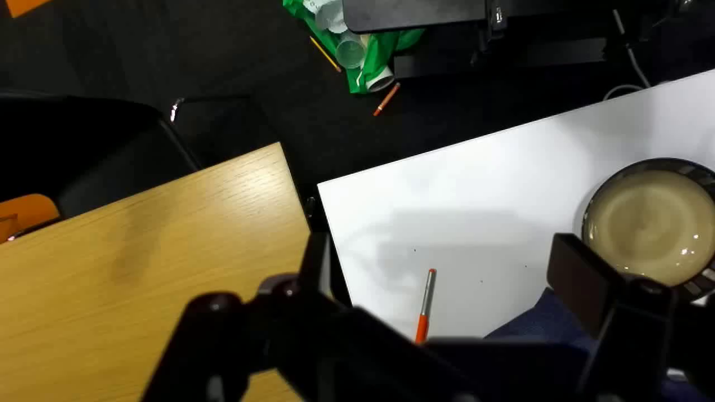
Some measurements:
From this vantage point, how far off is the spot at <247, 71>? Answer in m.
The depth is 1.510 m.
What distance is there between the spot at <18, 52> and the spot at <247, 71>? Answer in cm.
Just about 99.3 cm.
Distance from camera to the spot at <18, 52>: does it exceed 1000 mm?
yep
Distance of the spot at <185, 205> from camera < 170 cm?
yep
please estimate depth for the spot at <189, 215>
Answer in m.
It's roughly 0.675 m from the lens.
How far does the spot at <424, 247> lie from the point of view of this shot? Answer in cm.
I'd say 66.1 cm.
